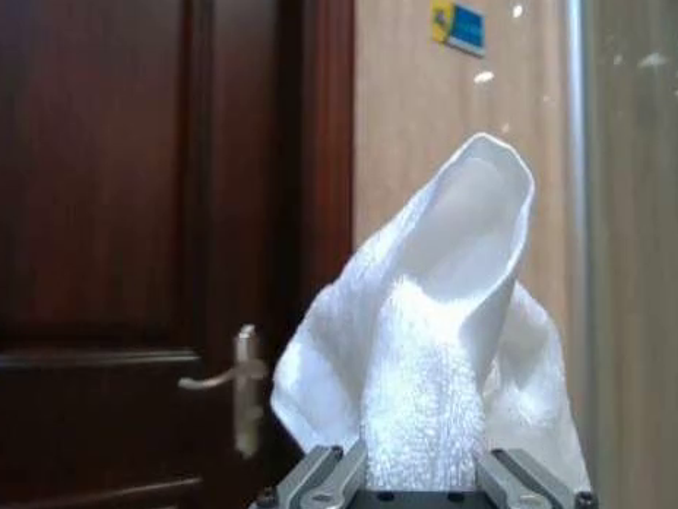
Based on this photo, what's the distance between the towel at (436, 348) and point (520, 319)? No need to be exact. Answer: Roughly 66 millimetres.
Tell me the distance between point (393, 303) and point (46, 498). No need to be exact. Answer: They're about 618 millimetres apart.
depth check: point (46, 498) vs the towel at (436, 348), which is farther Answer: Point (46, 498), by depth.
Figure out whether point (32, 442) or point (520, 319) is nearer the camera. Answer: point (520, 319)
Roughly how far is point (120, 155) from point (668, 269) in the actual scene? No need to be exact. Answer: Approximately 1164 millimetres.
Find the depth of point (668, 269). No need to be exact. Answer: The depth is 1075 millimetres.
